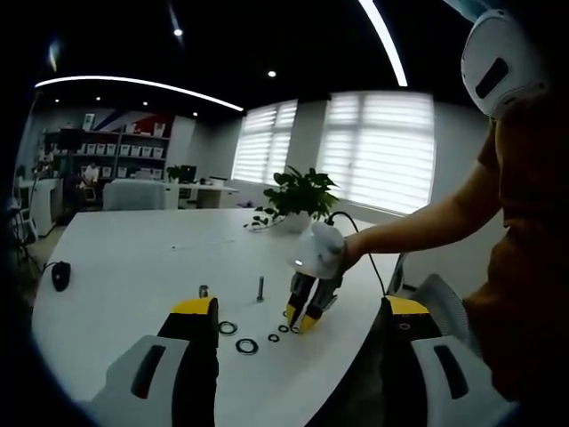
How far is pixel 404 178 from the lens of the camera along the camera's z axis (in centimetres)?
202.4

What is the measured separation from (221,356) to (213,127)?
5554 mm

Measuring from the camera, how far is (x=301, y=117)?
9.519ft

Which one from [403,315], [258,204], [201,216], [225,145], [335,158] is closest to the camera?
[403,315]

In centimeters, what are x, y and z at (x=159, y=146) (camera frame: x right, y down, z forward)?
(-303.5, -163.3, 323.5)

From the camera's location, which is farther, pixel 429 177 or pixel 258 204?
pixel 258 204

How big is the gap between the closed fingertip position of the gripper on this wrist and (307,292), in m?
0.21

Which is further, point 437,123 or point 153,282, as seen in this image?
point 437,123

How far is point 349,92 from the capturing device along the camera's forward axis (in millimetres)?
2367

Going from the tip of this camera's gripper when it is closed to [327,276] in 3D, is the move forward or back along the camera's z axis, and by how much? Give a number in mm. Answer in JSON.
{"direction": "forward", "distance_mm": 133}

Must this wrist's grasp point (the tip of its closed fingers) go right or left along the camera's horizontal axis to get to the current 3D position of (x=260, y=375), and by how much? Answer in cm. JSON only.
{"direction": "left", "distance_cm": 5.0}

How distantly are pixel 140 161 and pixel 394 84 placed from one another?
4.91 meters

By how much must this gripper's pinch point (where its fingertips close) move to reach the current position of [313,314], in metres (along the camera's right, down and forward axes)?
(0.029, 0.100, 0.165)

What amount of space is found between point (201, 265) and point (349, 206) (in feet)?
7.30

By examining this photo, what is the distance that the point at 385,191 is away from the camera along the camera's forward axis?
219.1 centimetres

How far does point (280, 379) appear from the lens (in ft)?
0.63

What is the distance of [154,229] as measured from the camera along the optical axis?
0.63 meters

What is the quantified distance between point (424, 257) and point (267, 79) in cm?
383.5

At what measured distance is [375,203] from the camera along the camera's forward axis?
2283mm

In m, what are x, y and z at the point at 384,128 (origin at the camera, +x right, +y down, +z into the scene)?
(1.228, -1.216, 2.124)

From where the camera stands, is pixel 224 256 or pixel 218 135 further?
pixel 218 135

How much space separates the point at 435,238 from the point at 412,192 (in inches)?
84.23

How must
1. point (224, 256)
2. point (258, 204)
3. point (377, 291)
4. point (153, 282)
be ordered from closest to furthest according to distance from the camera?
1. point (153, 282)
2. point (377, 291)
3. point (224, 256)
4. point (258, 204)

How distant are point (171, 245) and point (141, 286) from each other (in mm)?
273

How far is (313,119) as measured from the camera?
2766 millimetres

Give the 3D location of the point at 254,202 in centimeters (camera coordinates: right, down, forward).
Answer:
(-76.1, -31.6, 361.7)

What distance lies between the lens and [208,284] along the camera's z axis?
1.304ft
